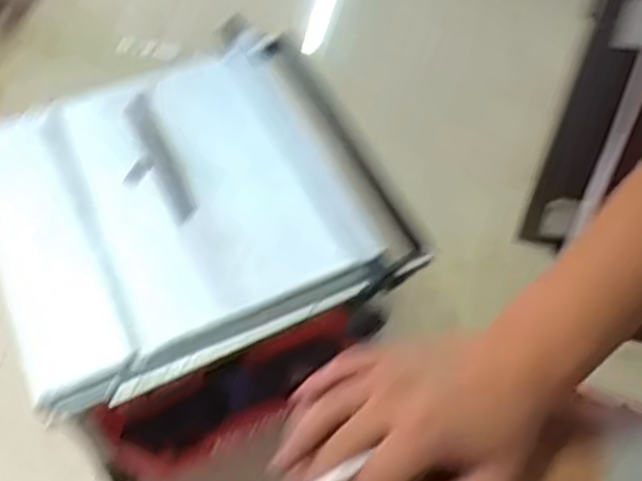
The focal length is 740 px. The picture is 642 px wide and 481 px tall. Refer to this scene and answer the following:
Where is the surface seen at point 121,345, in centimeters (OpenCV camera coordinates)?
(-19.5, 10.3, 74.8)

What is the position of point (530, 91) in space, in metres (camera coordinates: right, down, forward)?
(0.349, -0.248, 1.212)

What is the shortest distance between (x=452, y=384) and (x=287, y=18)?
1.673 metres

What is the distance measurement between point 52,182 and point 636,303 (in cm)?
65.9

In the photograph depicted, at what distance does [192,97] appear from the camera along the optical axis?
917 millimetres

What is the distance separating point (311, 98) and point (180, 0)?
1.070 m

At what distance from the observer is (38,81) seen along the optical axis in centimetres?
137.3

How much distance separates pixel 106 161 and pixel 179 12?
1.153m

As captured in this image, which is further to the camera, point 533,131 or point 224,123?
point 533,131

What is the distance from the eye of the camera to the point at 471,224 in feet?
4.457

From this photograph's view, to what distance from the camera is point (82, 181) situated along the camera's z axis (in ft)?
2.808

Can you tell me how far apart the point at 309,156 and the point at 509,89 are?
506 millimetres

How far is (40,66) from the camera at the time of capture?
4.489ft

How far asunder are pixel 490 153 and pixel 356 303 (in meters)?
0.599

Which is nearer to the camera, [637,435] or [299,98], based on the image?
[637,435]

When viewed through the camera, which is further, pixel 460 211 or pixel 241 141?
pixel 460 211

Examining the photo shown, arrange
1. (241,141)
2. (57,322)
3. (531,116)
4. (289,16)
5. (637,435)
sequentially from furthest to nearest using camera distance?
(289,16) > (531,116) > (241,141) > (57,322) > (637,435)

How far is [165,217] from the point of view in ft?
2.756

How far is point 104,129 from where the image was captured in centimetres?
87.7

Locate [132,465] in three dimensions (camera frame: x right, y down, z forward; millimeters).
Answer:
(-217, 258, 882)

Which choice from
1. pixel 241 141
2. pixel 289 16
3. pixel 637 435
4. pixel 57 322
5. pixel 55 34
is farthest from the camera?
pixel 289 16

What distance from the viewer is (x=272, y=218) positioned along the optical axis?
0.837m

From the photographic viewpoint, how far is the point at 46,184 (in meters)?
0.854
